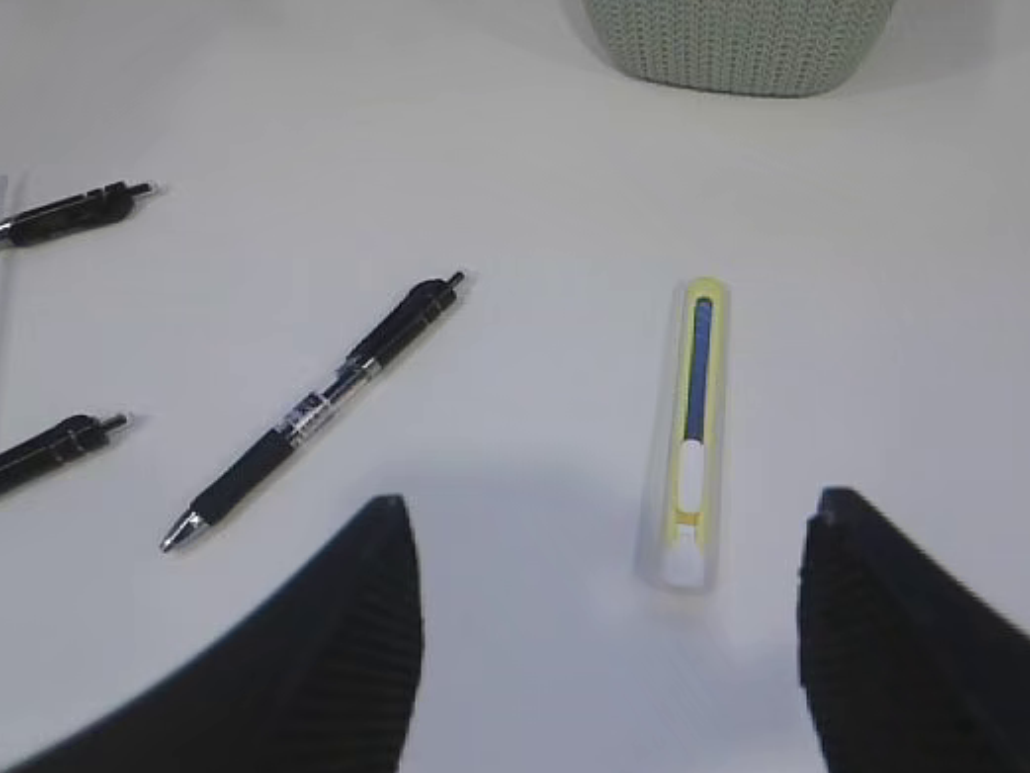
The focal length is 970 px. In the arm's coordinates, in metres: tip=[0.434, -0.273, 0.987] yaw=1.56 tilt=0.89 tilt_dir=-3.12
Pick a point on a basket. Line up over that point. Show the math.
Basket: pixel (681, 26)
Spot straight below the gripper: (616, 689)
Gap right in the image ≈ 0.032 m
Gap up in the image ≈ 0.262 m
Image right, in the arm's axes = (cos(yaw), sin(yaw)) = (cos(1.56), sin(1.56)) = (0.011, 1.000)
Image up, in the arm's axes = (-sin(yaw), cos(yaw)) = (-1.000, 0.011)
Move = gap right × image right + gap up × image up = 0.032 × (0.011, 1.000) + 0.262 × (-1.000, 0.011) = (-0.262, 0.035) m
Target = tip + move = (0.434, -0.273) + (-0.262, 0.035) = (0.172, -0.238) m
Length of the move = √((-0.262)² + 0.035²) = 0.264 m
Lined up before moving (within 0.02 m)? 0.264 ≥ 0.02, so no
